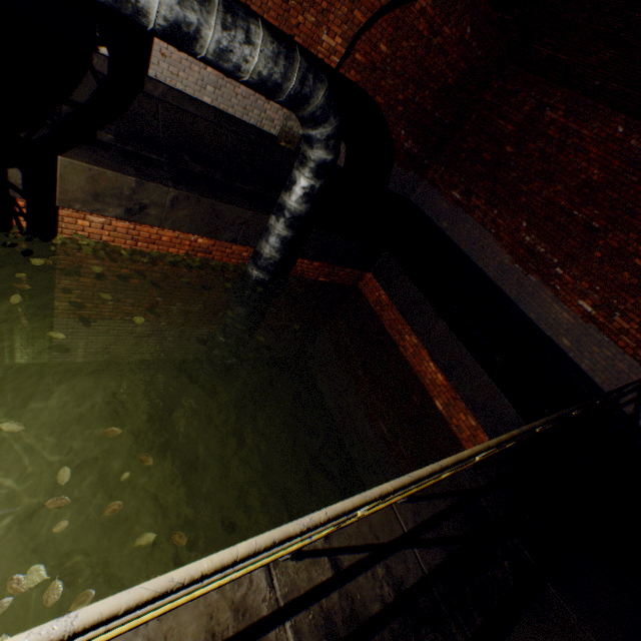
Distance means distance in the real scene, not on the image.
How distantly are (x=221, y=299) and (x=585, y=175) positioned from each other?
315 inches

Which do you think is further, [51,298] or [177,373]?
[177,373]

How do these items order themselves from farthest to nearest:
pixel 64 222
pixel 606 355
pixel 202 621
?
1. pixel 606 355
2. pixel 64 222
3. pixel 202 621

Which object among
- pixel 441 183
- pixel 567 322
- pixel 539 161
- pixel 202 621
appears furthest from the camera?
pixel 441 183

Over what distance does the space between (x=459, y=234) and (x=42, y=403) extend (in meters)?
10.2

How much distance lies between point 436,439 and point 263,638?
17.7ft

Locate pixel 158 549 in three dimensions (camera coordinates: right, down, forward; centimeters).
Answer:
(-283, 400, 560)

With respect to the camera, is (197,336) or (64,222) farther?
(197,336)

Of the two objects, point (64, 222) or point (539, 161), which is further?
point (539, 161)

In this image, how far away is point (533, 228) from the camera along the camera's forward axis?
7316mm

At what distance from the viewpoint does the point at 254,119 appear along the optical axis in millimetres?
6520

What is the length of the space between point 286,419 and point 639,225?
8661 mm

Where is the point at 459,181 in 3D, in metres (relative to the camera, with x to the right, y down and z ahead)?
(3.79, -3.79, 8.77)

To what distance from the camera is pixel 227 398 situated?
27.2ft

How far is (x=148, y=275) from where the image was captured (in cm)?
567

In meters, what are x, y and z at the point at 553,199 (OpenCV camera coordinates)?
(5.11, -2.65, 7.04)

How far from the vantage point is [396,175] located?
902 cm

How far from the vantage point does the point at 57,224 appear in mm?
4469

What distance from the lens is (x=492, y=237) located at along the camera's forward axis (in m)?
8.01

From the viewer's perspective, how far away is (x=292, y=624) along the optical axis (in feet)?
6.36

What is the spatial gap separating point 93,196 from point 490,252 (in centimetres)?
820

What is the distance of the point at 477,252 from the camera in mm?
8281

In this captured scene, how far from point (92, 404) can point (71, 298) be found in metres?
2.41
